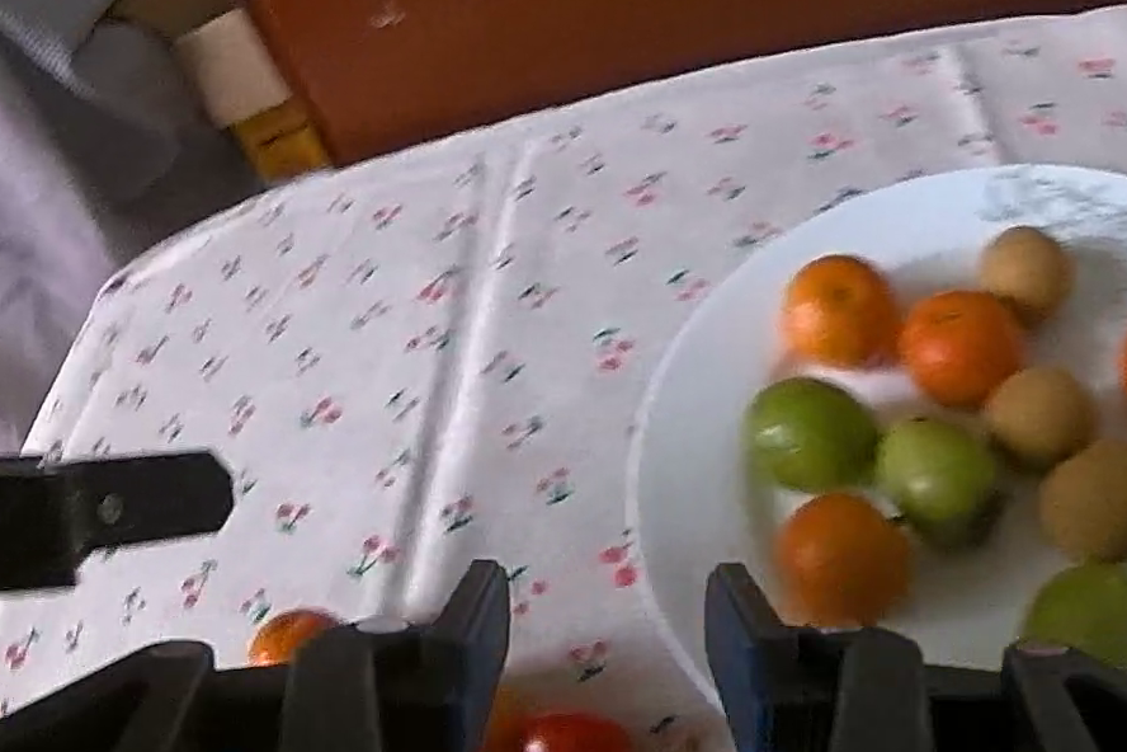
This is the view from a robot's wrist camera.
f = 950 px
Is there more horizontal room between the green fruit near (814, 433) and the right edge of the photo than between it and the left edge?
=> No
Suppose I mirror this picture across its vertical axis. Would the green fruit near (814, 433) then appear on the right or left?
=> Left
